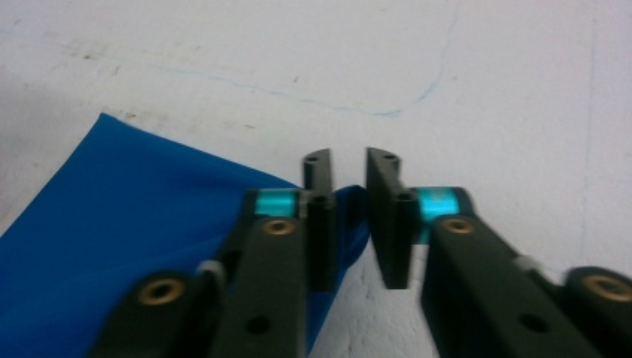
> Report the depth value at the surface at (130, 173). (Unit: mm) Just the number.
169
> From this vantage point, how far off is the surface at (61, 96)? (Unit: mm) Just the number.
210
> Any cloth in view? True or false?
true
